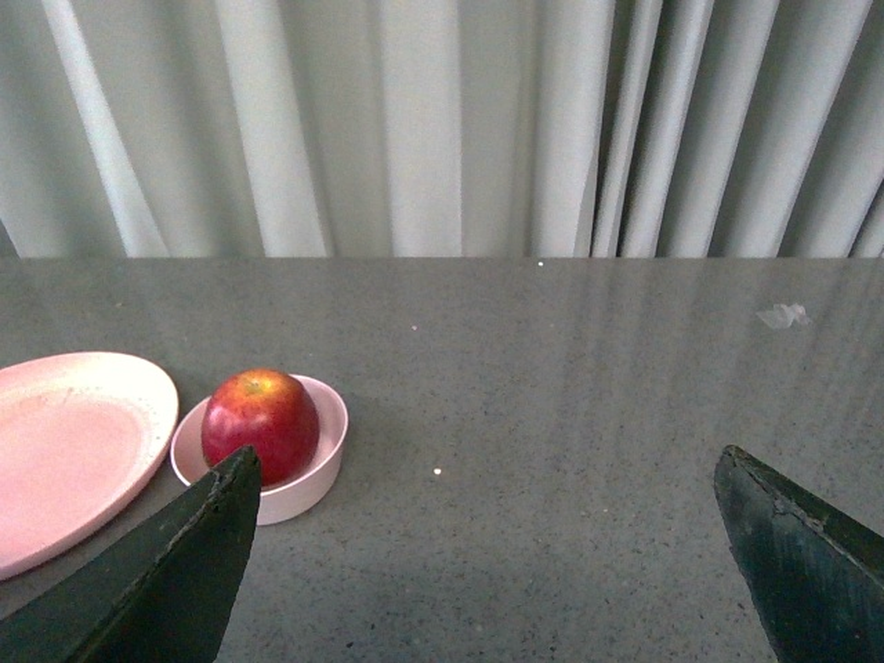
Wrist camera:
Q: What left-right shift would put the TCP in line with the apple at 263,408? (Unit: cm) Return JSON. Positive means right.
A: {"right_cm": -12.5}
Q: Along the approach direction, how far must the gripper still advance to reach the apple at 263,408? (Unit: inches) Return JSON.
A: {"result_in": 8.2}
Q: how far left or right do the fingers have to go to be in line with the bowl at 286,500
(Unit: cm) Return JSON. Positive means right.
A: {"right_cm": -11.0}
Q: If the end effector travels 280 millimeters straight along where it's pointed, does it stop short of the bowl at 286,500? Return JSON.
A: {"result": false}
